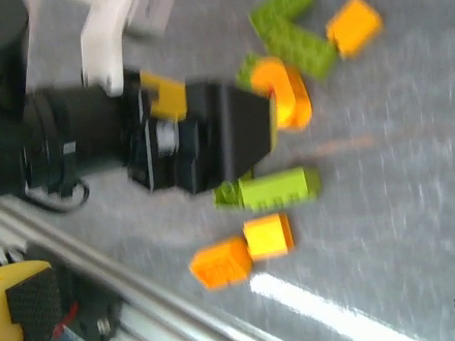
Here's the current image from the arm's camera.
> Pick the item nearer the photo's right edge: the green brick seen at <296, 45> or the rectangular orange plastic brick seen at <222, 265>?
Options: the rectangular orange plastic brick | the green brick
the green brick
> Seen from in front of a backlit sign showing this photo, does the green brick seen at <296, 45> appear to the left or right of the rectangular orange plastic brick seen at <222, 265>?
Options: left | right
right
